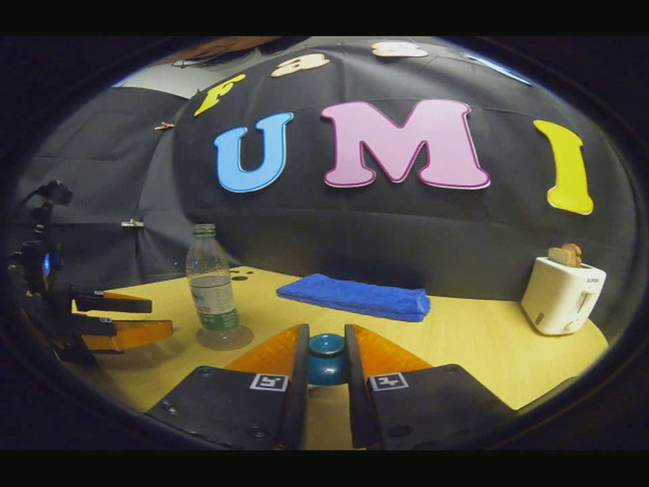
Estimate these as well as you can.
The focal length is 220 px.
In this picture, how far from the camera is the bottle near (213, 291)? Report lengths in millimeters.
Maybe 256 millimeters.
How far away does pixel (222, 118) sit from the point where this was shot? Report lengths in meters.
About 0.678 meters.
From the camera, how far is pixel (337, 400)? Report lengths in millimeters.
181 millimeters, roughly.
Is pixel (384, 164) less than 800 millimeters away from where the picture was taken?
Yes.
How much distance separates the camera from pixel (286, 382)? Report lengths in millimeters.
Its depth is about 67 millimeters.
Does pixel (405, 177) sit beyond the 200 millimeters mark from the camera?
Yes.
